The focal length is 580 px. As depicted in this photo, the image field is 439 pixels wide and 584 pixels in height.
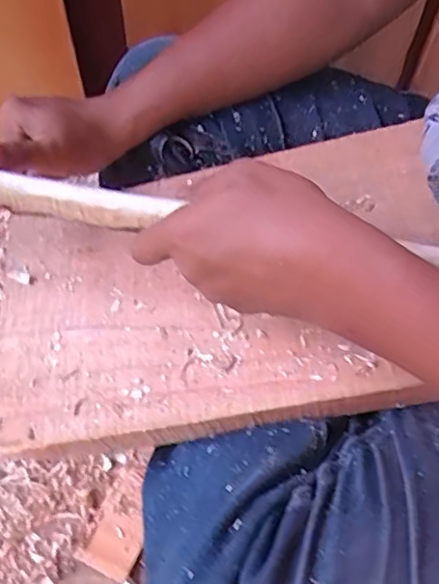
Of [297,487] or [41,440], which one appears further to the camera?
[41,440]

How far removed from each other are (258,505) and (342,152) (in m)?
0.262

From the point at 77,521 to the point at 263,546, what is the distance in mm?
269

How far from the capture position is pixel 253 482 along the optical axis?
1.002 feet

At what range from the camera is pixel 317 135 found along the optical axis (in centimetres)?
46.7

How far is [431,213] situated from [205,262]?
17.1 cm

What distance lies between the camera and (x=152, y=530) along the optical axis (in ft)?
1.109

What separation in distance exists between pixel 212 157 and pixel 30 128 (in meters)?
0.137

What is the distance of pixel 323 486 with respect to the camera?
294mm

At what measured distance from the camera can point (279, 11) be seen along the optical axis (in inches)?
16.84

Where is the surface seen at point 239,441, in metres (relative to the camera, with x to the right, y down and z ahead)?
(0.012, 0.089, 0.342)

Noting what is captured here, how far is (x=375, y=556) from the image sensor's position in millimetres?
266

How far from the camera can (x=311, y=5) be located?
424 millimetres

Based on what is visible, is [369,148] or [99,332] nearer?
[99,332]

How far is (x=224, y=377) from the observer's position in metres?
0.352

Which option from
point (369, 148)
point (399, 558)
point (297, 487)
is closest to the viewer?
point (399, 558)

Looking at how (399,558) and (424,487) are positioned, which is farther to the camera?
(424,487)

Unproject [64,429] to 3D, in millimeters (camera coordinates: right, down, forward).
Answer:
(-97, 86, 355)

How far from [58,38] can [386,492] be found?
562 millimetres

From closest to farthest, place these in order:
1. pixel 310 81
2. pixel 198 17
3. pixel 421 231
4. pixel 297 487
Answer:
1. pixel 297 487
2. pixel 421 231
3. pixel 310 81
4. pixel 198 17

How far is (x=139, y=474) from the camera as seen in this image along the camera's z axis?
19.30 inches

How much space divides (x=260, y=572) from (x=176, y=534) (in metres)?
0.074

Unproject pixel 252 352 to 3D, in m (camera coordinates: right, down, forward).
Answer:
(0.020, 0.037, 0.356)
